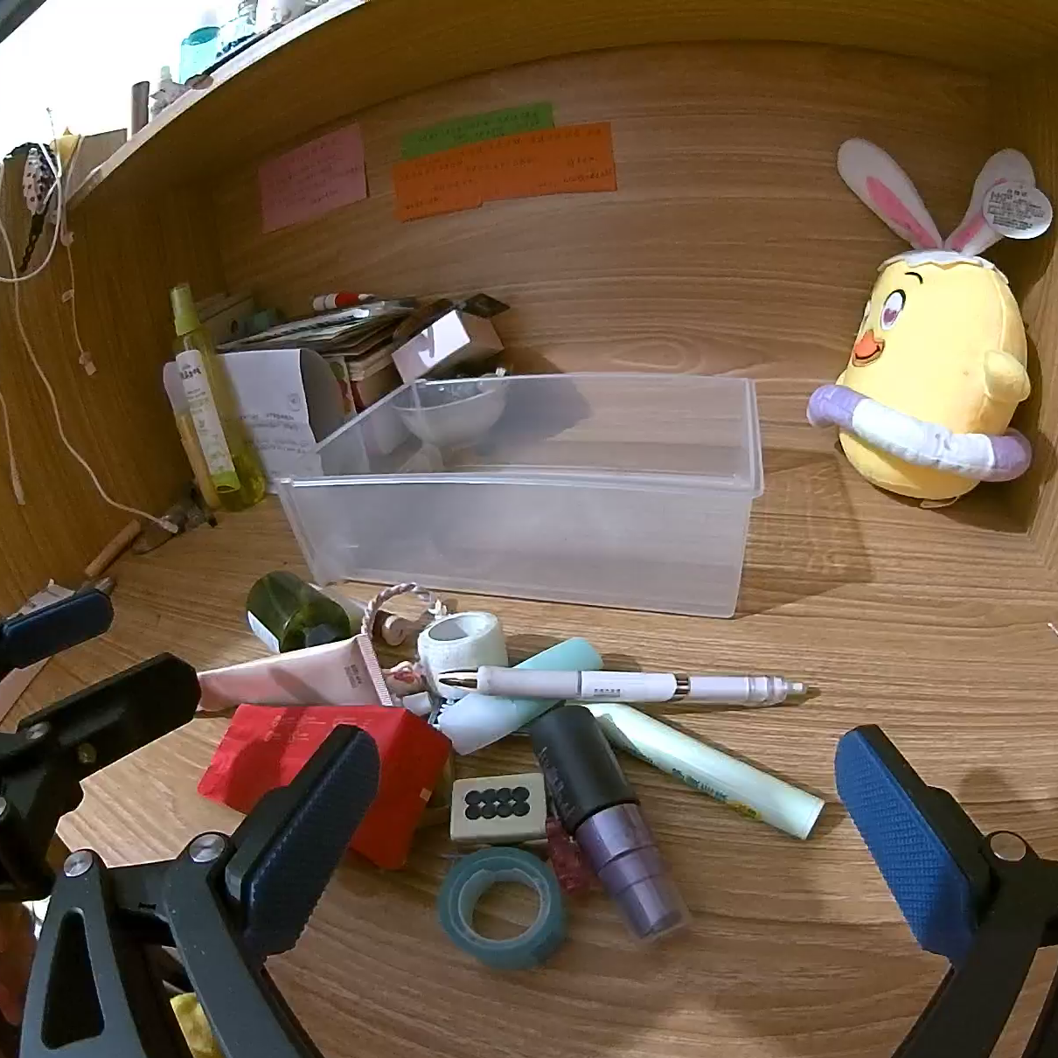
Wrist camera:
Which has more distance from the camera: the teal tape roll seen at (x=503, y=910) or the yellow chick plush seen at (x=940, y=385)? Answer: The yellow chick plush lies farther out.
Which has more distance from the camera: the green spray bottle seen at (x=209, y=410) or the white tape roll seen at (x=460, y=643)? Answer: The green spray bottle lies farther out.
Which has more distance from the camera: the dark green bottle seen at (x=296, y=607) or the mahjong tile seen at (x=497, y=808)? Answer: The dark green bottle lies farther out.
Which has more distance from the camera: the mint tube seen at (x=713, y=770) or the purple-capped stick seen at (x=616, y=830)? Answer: The mint tube lies farther out.
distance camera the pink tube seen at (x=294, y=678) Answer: 20.6 centimetres from the camera.
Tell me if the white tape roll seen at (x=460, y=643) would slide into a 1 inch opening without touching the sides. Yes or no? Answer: No
